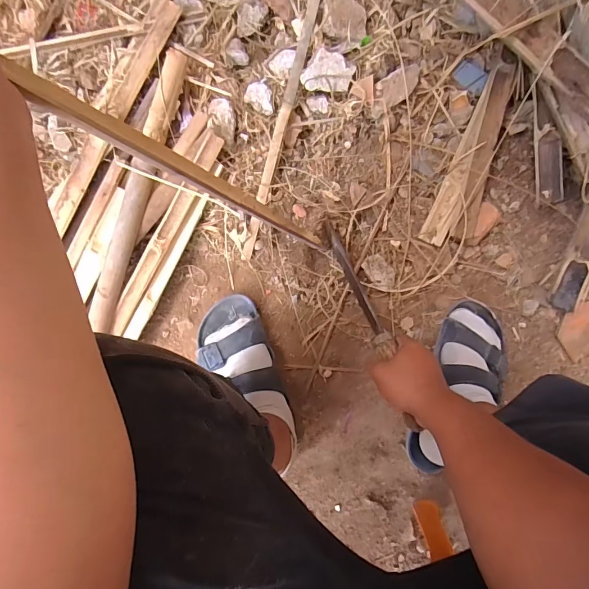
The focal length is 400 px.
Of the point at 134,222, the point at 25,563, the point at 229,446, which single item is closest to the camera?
the point at 25,563

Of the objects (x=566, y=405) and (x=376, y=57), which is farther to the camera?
(x=376, y=57)

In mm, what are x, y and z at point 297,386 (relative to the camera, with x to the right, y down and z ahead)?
(5, 149, 640)

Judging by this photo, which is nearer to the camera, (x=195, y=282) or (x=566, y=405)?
(x=566, y=405)

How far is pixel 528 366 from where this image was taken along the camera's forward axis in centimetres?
66.0

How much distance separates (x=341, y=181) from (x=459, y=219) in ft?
0.638

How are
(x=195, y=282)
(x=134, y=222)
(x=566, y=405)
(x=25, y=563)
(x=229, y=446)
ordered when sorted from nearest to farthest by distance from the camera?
(x=25, y=563), (x=229, y=446), (x=566, y=405), (x=134, y=222), (x=195, y=282)

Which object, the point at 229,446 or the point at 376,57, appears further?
the point at 376,57

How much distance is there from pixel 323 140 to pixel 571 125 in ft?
1.206

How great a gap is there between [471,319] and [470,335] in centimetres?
3.0

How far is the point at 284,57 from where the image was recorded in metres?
0.624

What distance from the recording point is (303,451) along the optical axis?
0.640 metres

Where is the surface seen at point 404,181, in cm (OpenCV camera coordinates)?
(17.4, -17.8, 62.8)

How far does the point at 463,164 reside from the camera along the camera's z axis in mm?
626

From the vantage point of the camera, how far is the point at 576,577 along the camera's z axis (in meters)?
0.228

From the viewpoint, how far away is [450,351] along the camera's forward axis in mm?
602

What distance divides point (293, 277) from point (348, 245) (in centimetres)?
10.3

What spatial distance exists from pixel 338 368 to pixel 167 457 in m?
0.435

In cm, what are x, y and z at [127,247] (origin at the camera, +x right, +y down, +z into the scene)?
(-24.6, -6.9, 58.6)

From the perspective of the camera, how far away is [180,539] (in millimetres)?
234

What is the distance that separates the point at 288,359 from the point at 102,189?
38.0cm

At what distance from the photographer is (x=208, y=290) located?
643 mm

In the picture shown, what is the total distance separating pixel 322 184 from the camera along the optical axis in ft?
2.132
